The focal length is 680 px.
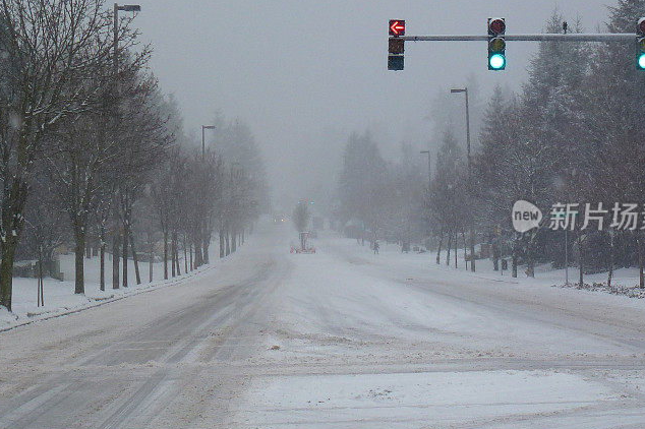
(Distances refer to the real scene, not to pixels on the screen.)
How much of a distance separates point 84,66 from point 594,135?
32.0m

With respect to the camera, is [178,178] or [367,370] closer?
[367,370]

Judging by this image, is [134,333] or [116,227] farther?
[116,227]

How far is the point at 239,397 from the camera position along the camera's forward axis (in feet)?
29.1

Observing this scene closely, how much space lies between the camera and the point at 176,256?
1787 inches

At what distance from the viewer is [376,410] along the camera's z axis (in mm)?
8120

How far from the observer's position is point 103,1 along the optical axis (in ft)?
71.3

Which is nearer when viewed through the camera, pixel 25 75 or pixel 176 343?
pixel 176 343

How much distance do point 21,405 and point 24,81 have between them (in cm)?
1325

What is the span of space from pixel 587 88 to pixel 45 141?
3386 cm

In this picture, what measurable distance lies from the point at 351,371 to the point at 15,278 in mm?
32016

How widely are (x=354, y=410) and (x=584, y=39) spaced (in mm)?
9708

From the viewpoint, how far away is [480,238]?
73.3m

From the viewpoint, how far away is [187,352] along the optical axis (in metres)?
12.7

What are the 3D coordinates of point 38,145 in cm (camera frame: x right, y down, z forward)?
(-838, -202, 2028)

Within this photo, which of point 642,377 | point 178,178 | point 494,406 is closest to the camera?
point 494,406

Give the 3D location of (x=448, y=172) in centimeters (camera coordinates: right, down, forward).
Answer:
(1054, -354, 5726)

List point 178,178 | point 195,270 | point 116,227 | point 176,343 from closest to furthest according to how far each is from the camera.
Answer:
point 176,343 → point 116,227 → point 178,178 → point 195,270

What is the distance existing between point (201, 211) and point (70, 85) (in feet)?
103

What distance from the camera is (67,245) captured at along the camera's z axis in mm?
51791

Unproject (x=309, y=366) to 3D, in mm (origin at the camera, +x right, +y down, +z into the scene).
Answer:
(-206, 2469, 11099)

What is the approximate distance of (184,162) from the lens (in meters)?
43.0

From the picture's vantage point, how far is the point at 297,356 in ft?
39.8
